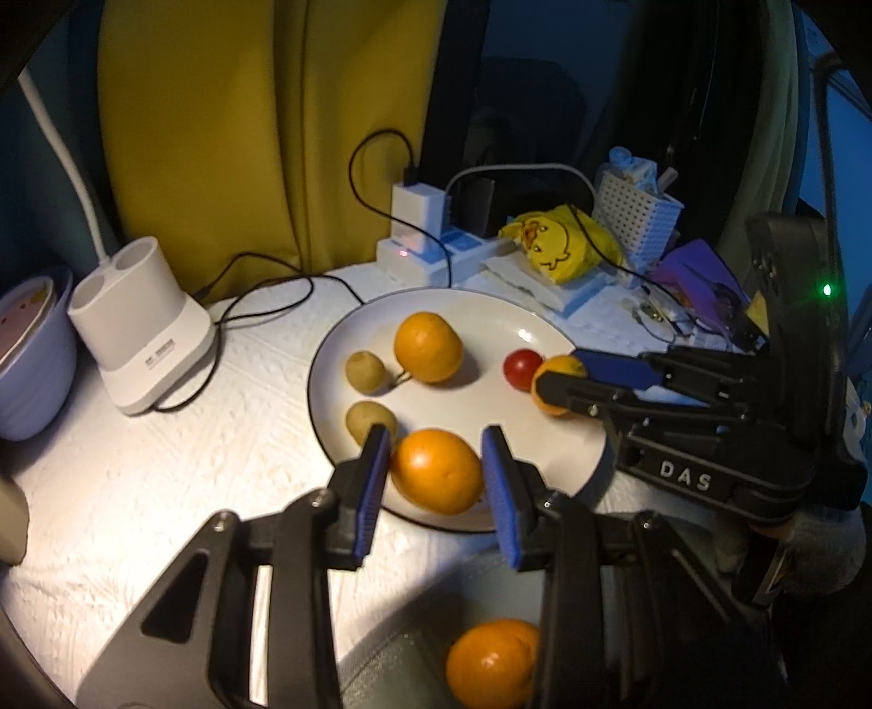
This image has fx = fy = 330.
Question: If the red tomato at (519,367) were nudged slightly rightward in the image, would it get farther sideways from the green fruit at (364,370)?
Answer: yes

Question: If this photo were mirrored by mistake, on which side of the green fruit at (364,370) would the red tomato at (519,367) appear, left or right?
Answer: left

